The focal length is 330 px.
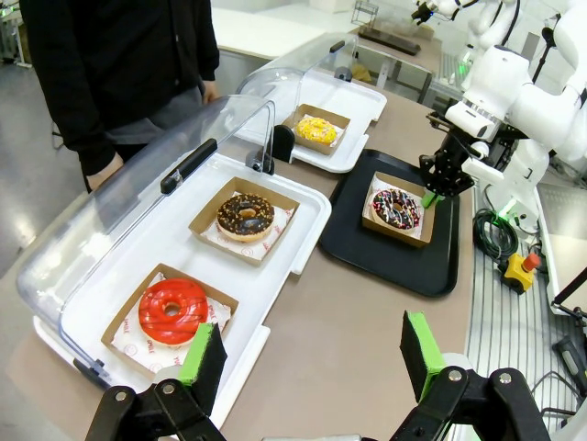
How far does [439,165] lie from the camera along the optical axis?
22.31 inches

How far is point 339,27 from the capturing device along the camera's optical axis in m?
1.577

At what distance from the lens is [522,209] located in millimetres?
867

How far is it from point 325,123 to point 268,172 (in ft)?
0.779

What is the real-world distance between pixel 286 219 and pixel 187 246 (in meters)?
0.171

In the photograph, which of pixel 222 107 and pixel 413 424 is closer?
pixel 413 424

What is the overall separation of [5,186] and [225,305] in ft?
6.934

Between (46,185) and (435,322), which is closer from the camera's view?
(435,322)

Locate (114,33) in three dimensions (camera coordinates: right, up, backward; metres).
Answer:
(-0.322, 0.345, -0.467)

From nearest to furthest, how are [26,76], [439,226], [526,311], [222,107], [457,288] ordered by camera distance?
[222,107] < [457,288] < [439,226] < [526,311] < [26,76]

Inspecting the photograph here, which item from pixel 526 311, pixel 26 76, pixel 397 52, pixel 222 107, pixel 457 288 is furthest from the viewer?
pixel 26 76

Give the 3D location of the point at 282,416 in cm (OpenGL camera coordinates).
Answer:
(-1.4, -23.7, -36.6)

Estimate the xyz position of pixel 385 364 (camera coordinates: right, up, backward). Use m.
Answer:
(0.131, -0.196, -0.431)

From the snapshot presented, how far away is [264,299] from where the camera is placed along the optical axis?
471 millimetres

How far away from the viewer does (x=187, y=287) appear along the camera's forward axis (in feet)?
1.403

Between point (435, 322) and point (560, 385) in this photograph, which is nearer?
point (435, 322)

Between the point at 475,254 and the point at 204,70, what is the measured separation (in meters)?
0.871

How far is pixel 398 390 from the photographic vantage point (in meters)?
0.405

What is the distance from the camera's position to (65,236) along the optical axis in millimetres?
275

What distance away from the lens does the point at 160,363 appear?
0.380 metres

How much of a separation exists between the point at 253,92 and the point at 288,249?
317mm

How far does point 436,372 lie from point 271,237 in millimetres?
442

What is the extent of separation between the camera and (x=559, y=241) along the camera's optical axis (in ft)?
2.580
